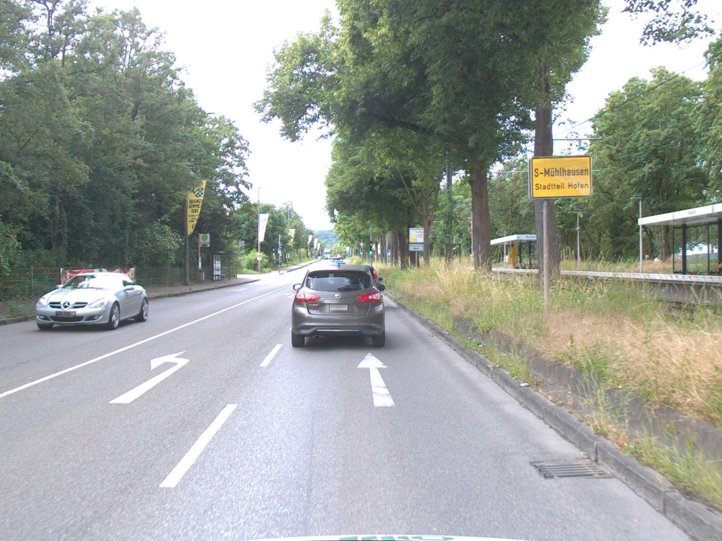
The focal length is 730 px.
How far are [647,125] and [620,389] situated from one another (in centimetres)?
3937

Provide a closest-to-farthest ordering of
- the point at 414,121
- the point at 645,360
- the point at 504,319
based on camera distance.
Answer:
the point at 645,360
the point at 504,319
the point at 414,121

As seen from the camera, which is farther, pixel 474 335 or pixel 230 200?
pixel 230 200

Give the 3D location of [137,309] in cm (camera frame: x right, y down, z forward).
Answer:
(-575, 97, 1876)

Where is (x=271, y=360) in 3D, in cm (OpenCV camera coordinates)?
(-146, 140, 1187)

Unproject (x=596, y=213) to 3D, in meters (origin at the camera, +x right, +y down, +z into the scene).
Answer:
(18.47, -4.31, 57.25)

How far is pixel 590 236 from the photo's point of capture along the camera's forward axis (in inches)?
2720

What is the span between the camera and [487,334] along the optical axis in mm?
12991

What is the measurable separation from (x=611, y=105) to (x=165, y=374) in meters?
39.1

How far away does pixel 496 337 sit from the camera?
39.0 feet

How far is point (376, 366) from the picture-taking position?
1113cm

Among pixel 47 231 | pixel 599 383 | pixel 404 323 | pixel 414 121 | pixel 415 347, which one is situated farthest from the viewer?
pixel 47 231

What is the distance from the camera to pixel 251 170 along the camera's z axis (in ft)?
197

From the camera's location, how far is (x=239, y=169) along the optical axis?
58.6 m

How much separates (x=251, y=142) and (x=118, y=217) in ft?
85.6

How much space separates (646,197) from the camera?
43269 mm

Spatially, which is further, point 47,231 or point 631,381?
point 47,231

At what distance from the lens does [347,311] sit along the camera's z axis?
12.9 metres

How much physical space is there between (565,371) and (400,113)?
16536mm

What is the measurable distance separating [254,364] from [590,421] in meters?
6.14

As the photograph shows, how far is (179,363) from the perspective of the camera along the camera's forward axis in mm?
11529

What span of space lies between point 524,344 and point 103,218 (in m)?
28.1
